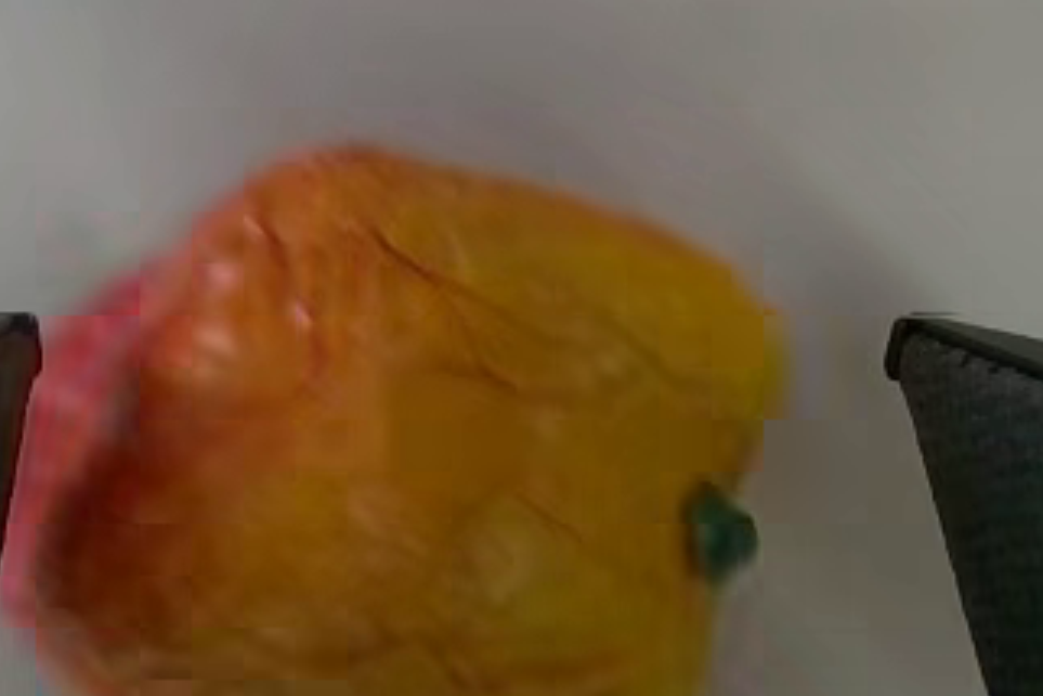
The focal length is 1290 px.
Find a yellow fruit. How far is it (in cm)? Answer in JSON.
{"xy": [372, 525], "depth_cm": 8.4}
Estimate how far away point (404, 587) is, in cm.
8.3
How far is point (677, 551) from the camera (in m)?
0.089
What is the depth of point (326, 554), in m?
0.084
